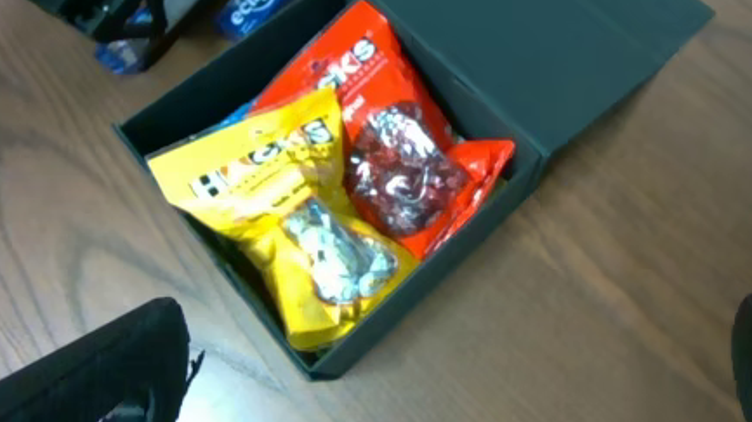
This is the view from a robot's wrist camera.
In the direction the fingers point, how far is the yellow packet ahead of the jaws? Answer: 211mm
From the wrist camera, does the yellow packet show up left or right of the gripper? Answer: left
